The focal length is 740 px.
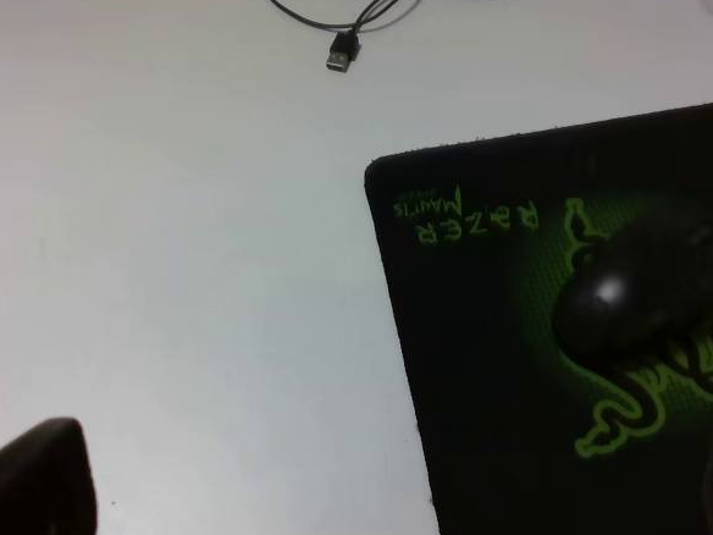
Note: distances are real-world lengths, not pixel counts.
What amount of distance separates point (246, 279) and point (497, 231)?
0.474 feet

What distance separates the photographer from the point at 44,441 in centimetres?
9.6

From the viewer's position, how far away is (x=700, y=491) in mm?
98

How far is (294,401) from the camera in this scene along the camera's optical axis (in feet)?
1.226

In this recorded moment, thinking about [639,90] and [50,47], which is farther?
[50,47]

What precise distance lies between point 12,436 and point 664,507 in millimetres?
344

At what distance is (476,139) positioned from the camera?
458 mm

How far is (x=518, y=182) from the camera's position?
1.438 ft

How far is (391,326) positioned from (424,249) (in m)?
0.051

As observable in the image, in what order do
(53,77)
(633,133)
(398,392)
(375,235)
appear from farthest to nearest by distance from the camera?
(53,77) → (633,133) → (375,235) → (398,392)

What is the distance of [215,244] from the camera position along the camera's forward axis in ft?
1.400

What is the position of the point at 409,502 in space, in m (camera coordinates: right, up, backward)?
(0.025, -0.109, -0.344)

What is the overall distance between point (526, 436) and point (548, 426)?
0.012 m

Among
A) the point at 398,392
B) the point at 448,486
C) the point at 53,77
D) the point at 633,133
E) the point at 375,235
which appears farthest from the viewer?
the point at 53,77

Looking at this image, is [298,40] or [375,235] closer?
[375,235]

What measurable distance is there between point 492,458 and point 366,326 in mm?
94

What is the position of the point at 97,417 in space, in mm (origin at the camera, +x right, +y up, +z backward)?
(-130, -75, -375)

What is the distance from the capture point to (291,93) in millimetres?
486

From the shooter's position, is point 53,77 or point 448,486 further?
point 53,77

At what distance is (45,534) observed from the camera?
8.8 cm

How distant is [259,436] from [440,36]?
0.982ft

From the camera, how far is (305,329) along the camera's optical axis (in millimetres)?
395

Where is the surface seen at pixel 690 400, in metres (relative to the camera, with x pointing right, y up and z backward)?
(0.164, -0.065, -0.362)
